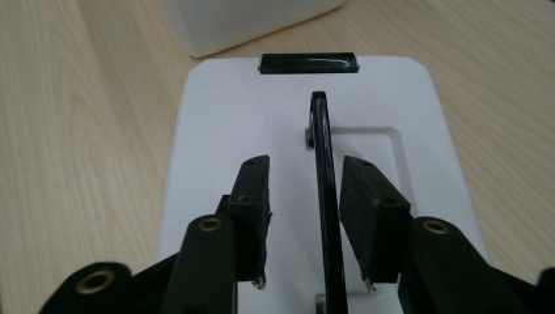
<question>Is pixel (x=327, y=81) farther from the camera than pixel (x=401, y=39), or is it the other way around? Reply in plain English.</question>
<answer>My answer is pixel (x=401, y=39).</answer>
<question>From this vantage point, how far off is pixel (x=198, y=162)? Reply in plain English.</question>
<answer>I'd say 7in.</answer>
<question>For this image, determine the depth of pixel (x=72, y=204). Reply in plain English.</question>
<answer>7in from the camera.</answer>
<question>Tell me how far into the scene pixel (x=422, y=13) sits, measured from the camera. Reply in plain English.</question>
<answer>Around 10in.</answer>
